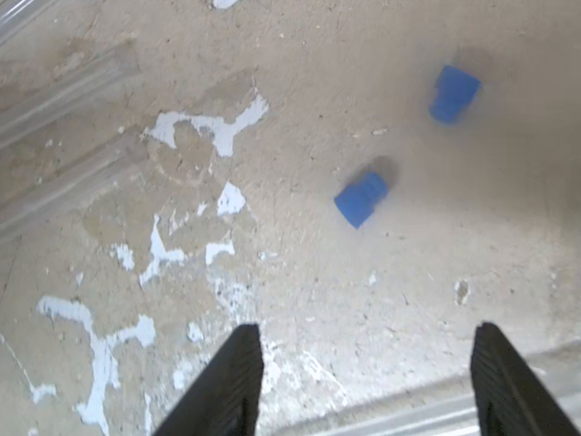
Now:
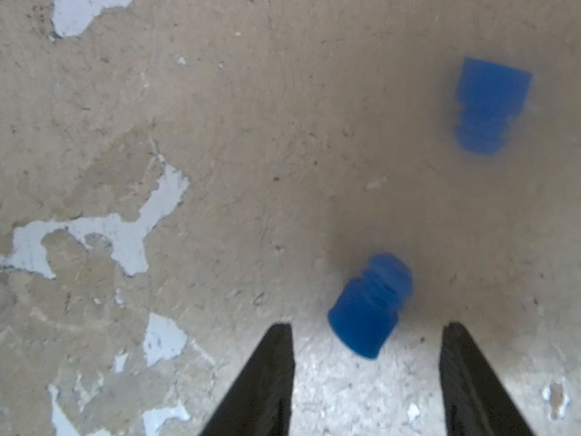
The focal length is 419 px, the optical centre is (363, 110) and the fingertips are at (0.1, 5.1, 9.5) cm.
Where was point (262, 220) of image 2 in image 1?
[306, 139]
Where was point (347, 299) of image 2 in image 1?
[347, 195]
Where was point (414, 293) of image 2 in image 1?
[388, 200]
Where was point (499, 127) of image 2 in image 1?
[457, 110]
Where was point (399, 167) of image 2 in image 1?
[394, 124]
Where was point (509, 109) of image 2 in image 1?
[464, 100]
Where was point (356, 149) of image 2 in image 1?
[371, 108]
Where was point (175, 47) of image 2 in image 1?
[279, 27]
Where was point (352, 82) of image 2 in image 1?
[378, 68]
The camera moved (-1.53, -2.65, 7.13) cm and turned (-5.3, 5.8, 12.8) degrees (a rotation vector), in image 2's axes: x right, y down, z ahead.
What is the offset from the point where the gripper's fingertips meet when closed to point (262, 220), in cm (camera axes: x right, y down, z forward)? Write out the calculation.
Match in image 1: (306, 139)
Lens distortion: small
Corrected for the turn = (306, 139) rotated by (5.3, -5.8, -12.8) degrees = (266, 118)
Shift in y = 118 − 220 = -102 px
Pixels from centre = 118 − 110 = 8 px
Depth = (focal length × move down − pixels from centre × move ahead) / shift = (419 × (-2.65) − 8 × 7.13) / (-102) = (-1110.35 − 57.04) / (-102) = -1167.39 / (-102) = 11.4 cm
Right of the camera ≈ -2.8 cm
Down from the camera ≈ 2.8 cm
From the fingertips = (right, down, depth) − fingertips = (-2.8, 2.8, 11.4) − (0.1, 5.1, 9.5) = (-2.9, -2.3, 1.9) cm
Is that point where the fingertips would close? no
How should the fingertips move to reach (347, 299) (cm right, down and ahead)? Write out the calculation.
Match in image 1: (347, 195)
Lens distortion: small
Corrected for the turn = (347, 195) rotated by (5.3, -5.8, -12.8) degrees = (320, 162)
Shift in y = 162 − 299 = -137 px
Pixels from centre = 162 − 110 = 52 px
Depth = (focal length × move down − pixels from centre × move ahead) / shift = (419 × (-2.65) − 52 × 7.13) / (-137) = (-1110.35 − 370.76) / (-137) = -1481.11 / (-137) = 10.8 cm
Right of the camera ≈ -0.4 cm
Down from the camera ≈ 4.5 cm
From the fingertips = (right, down, depth) − fingertips = (-0.4, 4.5, 10.8) − (0.1, 5.1, 9.5) = (-0.5, -0.6, 1.3) cm
Is that point where the fingertips would close? maybe
